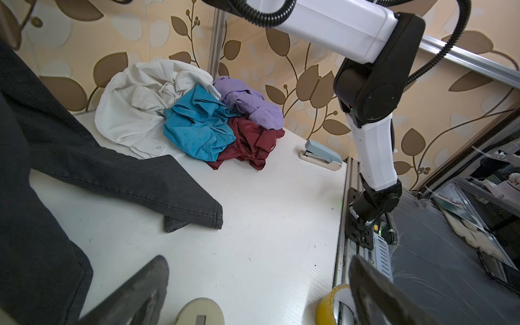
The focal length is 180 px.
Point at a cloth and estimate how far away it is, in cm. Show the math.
Position in the image: (145, 89)
Edges: (132, 150), (179, 61)
Size in the image = √((179 - 132)² + (150 - 61)²) = 101 px
Actual size ≈ 29.3 cm
Distance from the camera = focal length · actual size / size in the image = 180 · 29.3 / 101 = 52.2 cm
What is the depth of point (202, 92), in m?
0.593
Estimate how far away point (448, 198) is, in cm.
73.8
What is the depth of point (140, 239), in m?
0.306
